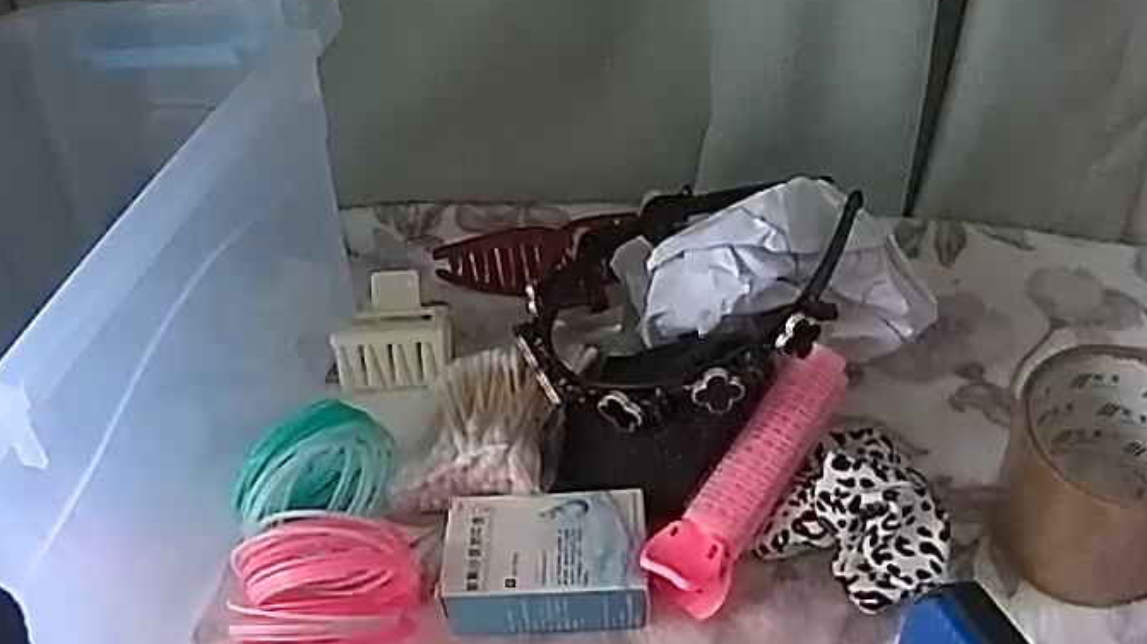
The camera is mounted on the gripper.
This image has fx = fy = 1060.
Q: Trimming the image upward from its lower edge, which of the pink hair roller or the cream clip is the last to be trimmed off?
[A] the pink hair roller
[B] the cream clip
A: [B]
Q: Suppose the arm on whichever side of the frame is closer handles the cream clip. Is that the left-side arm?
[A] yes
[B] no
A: [A]
